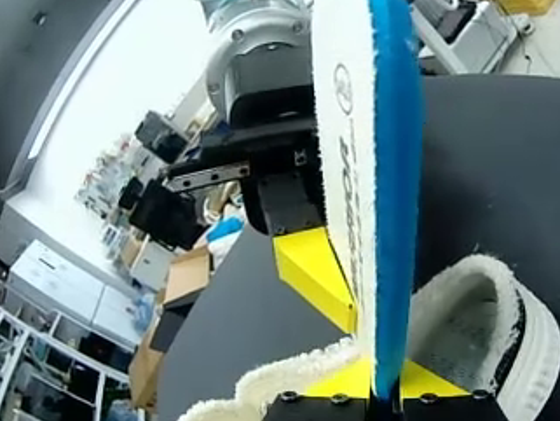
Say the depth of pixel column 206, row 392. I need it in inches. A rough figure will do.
17

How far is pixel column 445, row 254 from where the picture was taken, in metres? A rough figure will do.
0.23

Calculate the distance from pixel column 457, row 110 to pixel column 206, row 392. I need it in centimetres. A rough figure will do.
44

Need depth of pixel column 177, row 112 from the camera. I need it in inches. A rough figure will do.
172

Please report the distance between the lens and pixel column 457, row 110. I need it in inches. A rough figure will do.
12

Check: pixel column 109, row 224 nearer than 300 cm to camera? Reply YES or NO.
NO

